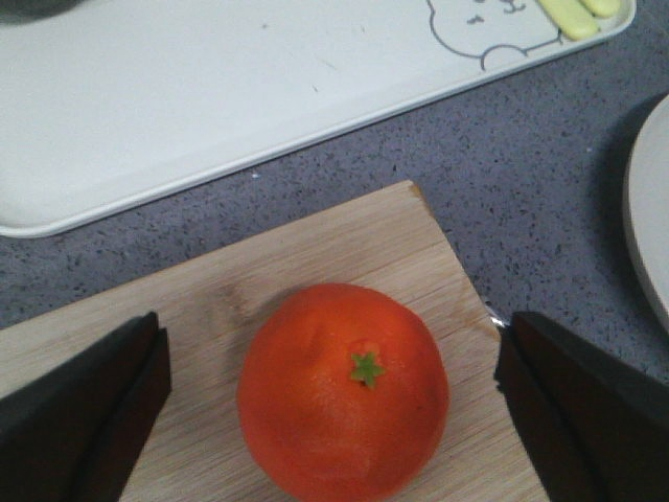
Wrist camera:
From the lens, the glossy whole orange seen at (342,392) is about 0.15 m away.
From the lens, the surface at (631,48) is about 0.32 m away.
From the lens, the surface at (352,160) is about 0.26 m away.
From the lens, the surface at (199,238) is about 0.23 m away.
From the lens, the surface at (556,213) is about 0.26 m away.
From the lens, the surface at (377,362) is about 0.15 m away.
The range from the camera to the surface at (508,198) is 0.26 m.
